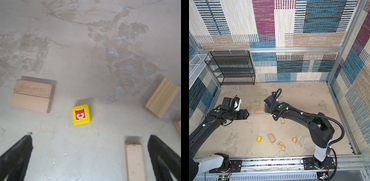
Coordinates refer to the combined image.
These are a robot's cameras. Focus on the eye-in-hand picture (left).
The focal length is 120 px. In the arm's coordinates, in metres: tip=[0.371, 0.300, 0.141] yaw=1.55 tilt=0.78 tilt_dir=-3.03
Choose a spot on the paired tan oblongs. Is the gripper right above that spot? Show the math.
Paired tan oblongs: at (32, 95)
Where the gripper would land: (97, 128)
Gap right in the image ≈ -0.120 m
Gap up in the image ≈ 0.055 m
Image right, in the arm's axes = (cos(yaw), sin(yaw)) = (cos(1.55), sin(1.55)) = (0.021, 1.000)
Image up, in the arm's axes = (-sin(yaw), cos(yaw)) = (-1.000, 0.021)
Move = gap right × image right + gap up × image up = -0.120 × (0.021, 1.000) + 0.055 × (-1.000, 0.021) = (-0.058, -0.119) m
New position = tip + move = (0.371, 0.300) + (-0.058, -0.119) = (0.313, 0.181) m
Distance to move = √((-0.058)² + (-0.119)²) = 0.132 m
Lined up (within 0.02 m)? 0.132 ≥ 0.02, so no
